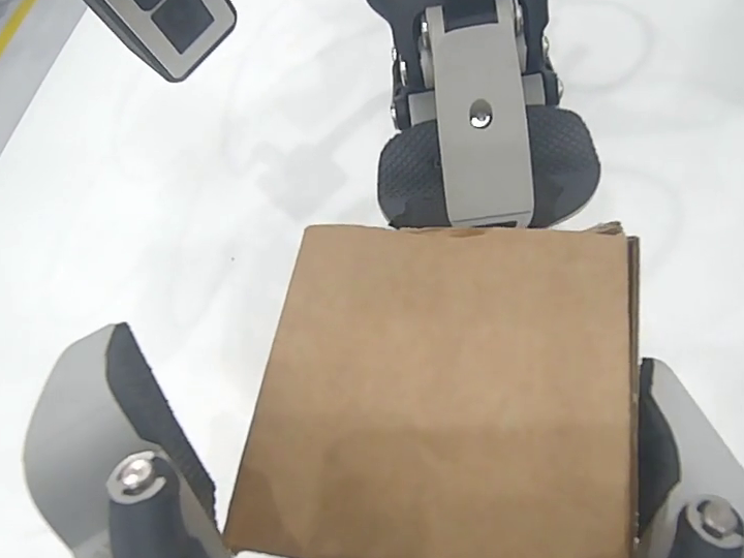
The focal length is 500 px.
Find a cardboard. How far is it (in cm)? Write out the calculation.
Location: (444, 426)
Edges: (268, 361), (635, 426)
Size in pixels = √((635 - 268)² + (426 - 361)²) = 373 px
Real size ≈ 7.9 cm
Depth = focal length × real size / size in pixels = 500 × 7.9 / 373 = 10.6 cm
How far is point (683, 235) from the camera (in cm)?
20.0
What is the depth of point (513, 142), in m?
0.106
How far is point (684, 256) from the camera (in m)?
0.196
